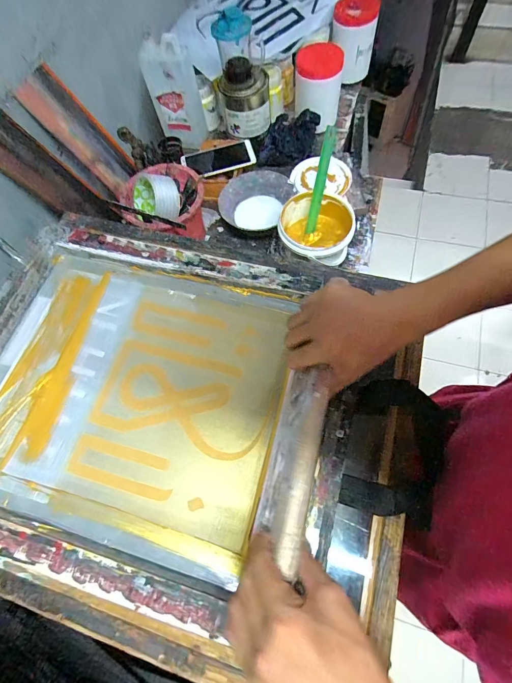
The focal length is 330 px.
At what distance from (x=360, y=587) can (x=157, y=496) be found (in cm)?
23.6

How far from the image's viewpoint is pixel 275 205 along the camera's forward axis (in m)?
0.711

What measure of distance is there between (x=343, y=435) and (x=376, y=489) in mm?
76

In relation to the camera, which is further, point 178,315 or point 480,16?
point 480,16

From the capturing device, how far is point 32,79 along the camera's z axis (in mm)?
560

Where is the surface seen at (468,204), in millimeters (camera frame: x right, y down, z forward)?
(1017, -655, 1599)

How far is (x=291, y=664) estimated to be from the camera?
210mm

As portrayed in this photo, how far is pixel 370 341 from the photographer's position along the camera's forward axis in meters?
0.314

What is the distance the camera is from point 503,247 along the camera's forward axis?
0.322m

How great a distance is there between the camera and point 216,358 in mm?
448

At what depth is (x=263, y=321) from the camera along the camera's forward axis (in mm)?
467

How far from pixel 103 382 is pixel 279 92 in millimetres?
793

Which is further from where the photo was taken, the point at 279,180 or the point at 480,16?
the point at 480,16

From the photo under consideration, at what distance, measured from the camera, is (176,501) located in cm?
38.4

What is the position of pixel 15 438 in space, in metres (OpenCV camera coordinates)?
(-0.301, 0.122, 0.419)

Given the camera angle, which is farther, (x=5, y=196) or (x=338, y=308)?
(x=5, y=196)

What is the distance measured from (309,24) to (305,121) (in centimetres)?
26.1

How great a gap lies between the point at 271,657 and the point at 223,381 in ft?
0.895

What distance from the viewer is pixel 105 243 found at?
0.497 m

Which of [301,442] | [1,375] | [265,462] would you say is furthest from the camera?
[1,375]

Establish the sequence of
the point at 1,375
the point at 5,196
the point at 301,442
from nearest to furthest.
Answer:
1. the point at 301,442
2. the point at 1,375
3. the point at 5,196

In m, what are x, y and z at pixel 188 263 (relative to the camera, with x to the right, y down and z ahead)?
(-0.096, -0.111, 0.476)

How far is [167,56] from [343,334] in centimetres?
72.2
